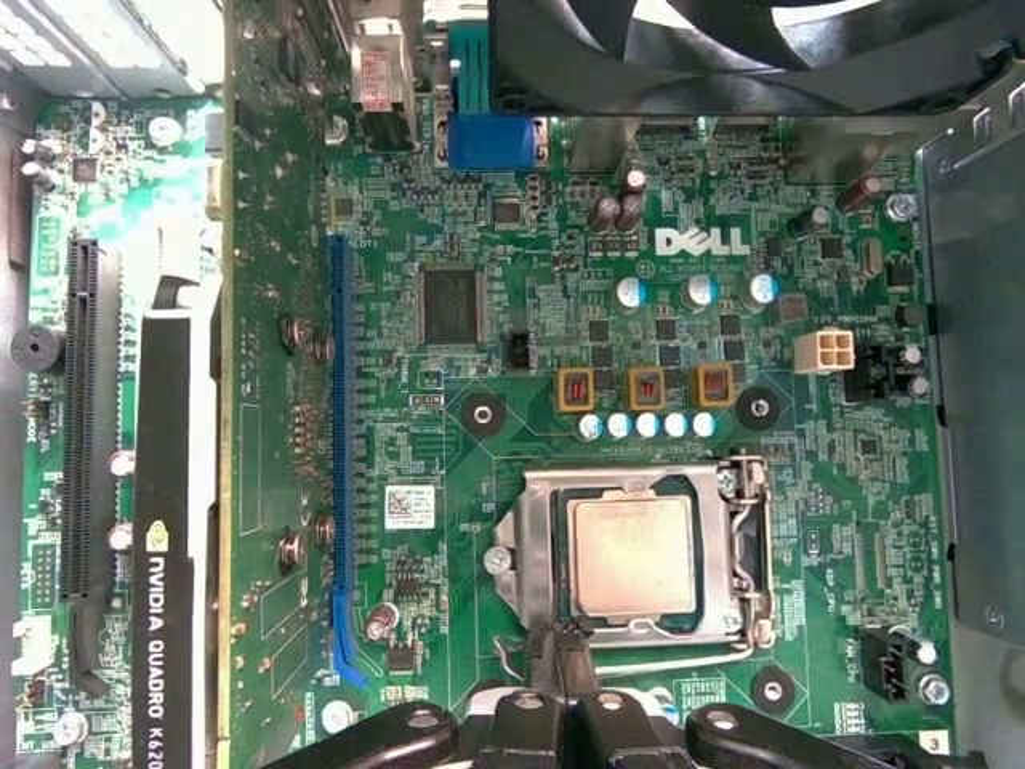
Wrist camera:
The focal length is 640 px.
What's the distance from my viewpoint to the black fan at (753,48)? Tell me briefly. 12.0 centimetres.
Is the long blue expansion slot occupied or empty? It is empty.
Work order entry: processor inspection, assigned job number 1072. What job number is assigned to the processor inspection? Job number 1072.
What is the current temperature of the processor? The temperature of the processor cannot be determined from the photograph.
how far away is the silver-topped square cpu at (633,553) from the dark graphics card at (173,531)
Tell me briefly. About 11.0 centimetres, straight-line.
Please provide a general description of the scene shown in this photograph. The photograph shows the interior of a computer case containing a green circuit board with a processor in a metal-framed socket. A graphics card stands on the left, and part of a black fan is visible at the top. Black gripper parts extend into view from the bottom edge.
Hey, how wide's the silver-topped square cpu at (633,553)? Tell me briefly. I'd put it at 3.2 centimetres.
